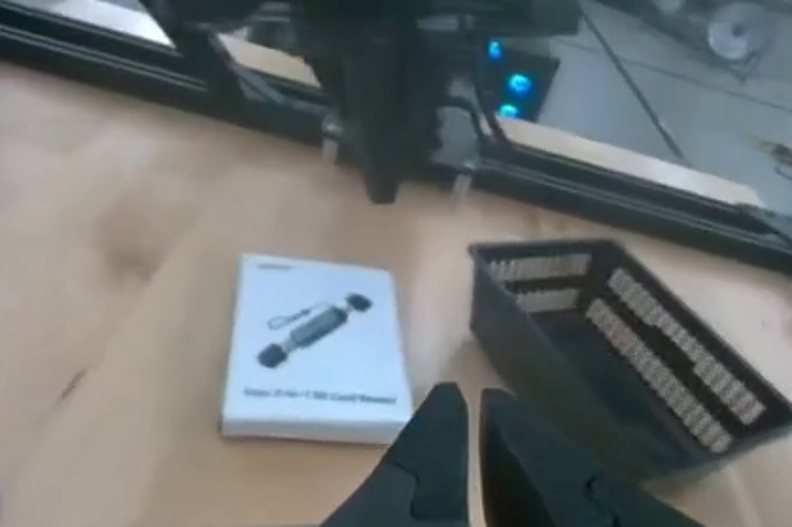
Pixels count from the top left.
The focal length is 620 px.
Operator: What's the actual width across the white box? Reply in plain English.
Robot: A gripper closing on the white box needs an opening of about 81 mm.
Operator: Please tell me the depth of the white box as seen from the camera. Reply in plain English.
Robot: From the lens, the white box is about 279 mm away.
